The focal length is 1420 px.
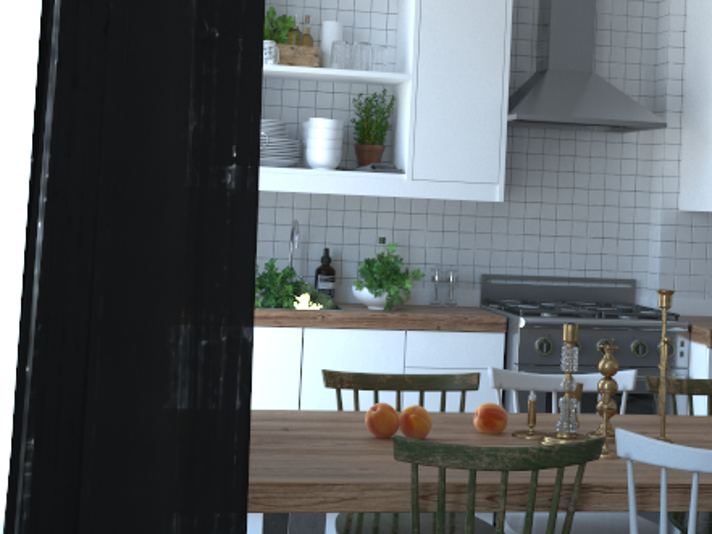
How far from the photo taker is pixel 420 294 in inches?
239

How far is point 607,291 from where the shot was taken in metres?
6.19

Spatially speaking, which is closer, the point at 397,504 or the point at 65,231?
the point at 65,231

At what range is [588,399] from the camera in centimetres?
554

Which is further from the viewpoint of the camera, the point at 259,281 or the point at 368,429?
the point at 259,281

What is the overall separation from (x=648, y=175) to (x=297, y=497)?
3.59 m

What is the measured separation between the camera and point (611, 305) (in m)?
6.20

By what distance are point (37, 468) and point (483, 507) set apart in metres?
2.87

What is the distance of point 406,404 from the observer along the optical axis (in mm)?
5581

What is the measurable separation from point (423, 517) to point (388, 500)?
0.99m

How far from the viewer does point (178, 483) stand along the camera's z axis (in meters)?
0.37

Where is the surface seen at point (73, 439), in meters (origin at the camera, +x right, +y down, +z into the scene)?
(-0.05, 0.03, 0.29)

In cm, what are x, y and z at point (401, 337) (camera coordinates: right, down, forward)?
(18, 27, 556)

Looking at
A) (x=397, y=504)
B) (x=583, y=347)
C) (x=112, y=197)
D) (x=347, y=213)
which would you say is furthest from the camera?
(x=347, y=213)

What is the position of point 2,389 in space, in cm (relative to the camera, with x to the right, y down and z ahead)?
(-56, 19, 232)

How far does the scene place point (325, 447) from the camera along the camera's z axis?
3.48 m

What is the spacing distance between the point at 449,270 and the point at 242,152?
18.4 ft

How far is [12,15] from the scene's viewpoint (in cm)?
229

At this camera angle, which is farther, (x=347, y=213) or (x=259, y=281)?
(x=347, y=213)

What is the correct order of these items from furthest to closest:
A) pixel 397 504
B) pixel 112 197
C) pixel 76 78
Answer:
pixel 397 504
pixel 112 197
pixel 76 78

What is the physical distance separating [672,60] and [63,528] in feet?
19.7

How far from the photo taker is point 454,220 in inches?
240

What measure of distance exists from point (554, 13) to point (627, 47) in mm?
456
